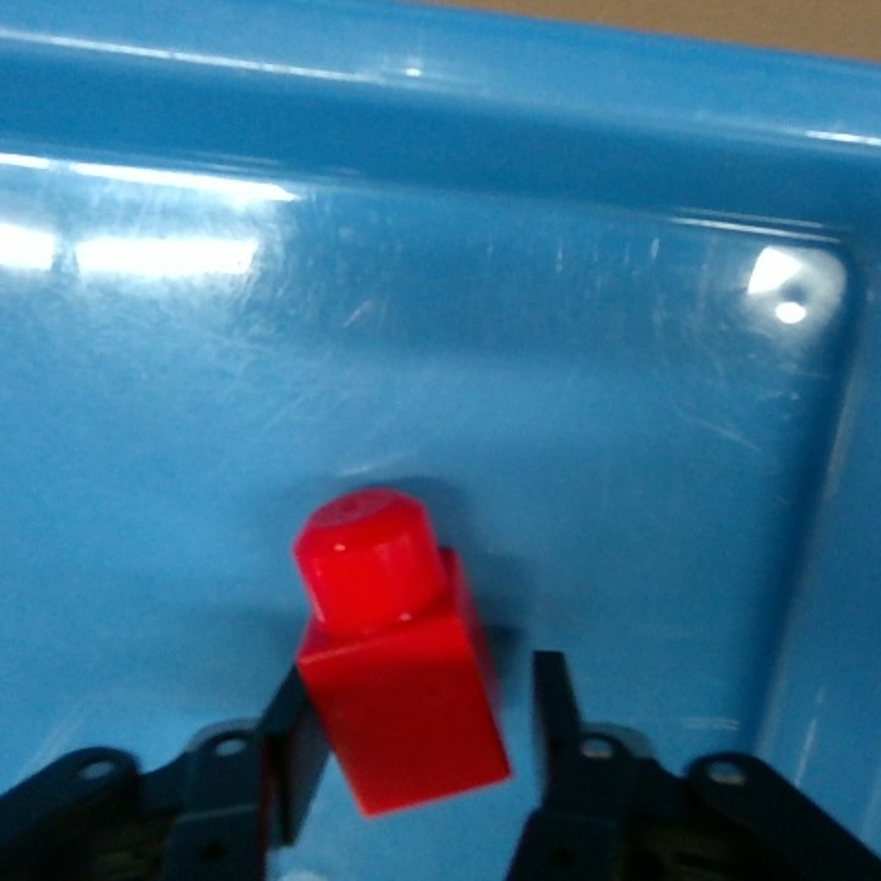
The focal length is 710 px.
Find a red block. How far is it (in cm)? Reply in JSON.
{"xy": [393, 661], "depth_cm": 13.4}
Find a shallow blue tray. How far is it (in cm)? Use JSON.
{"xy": [692, 316], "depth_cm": 14.8}
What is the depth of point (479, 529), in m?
0.158
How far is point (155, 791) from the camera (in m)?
0.112
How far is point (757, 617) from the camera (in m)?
0.167
